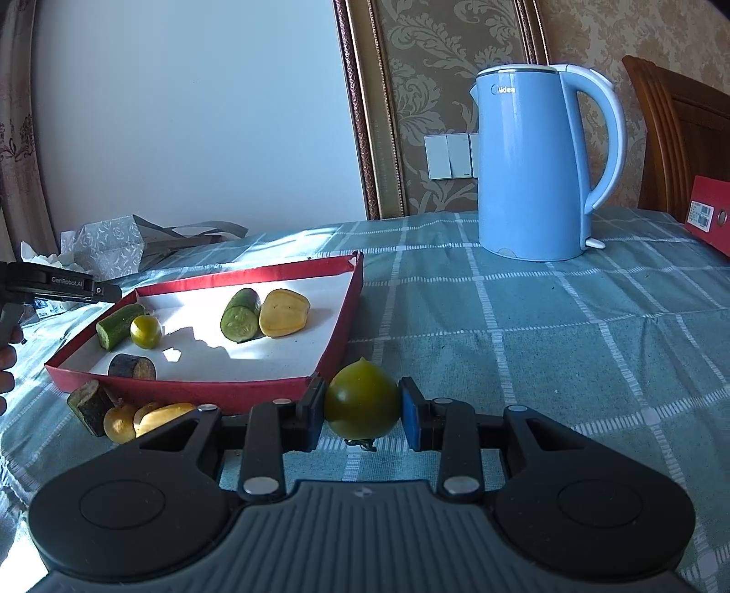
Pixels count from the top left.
Find the depth of the blue kettle.
a. 0.184 m
b. 0.321 m
b. 0.321 m
Find the depth of the green round fruit at <362, 398>.
a. 0.174 m
b. 0.119 m
b. 0.119 m
Find the depth of the small green fruit at <146, 332>.
a. 0.288 m
b. 0.917 m
c. 0.624 m
d. 0.424 m
a. 0.288 m
Find the depth of the yellow fruit at <283, 312>.
a. 0.621 m
b. 0.286 m
b. 0.286 m
Determine the physical width of the green round fruit at <362, 398>.
a. 0.019 m
b. 0.008 m
c. 0.012 m
d. 0.030 m
d. 0.030 m
I'm wondering how far the small green fruit at <146, 332> is from the blue kettle at <540, 169>.
a. 0.449 m
b. 0.648 m
a. 0.449 m
